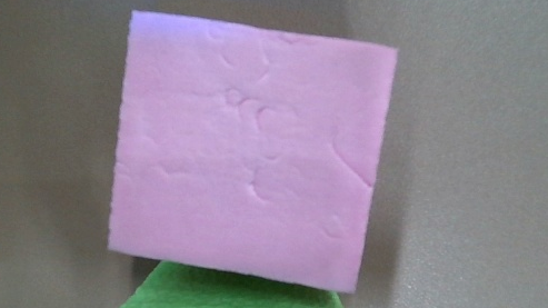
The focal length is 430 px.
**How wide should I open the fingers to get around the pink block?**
2.4 inches.

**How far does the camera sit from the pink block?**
4.0 inches.

